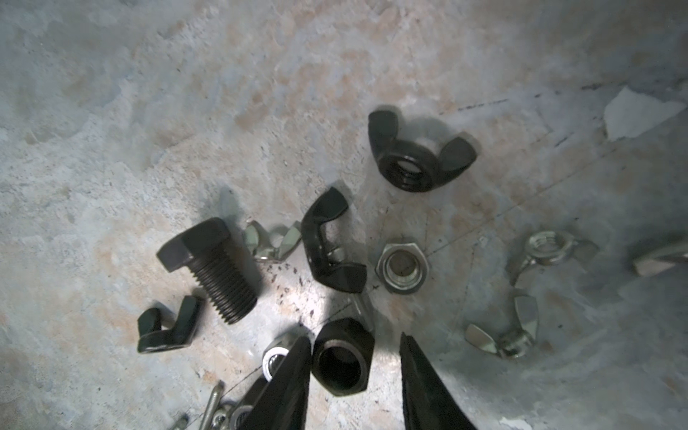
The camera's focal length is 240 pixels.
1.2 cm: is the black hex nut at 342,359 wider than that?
yes

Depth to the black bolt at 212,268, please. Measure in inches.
~3.9 in

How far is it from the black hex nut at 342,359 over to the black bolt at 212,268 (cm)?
~6.4 cm

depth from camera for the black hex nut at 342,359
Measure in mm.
~100 mm

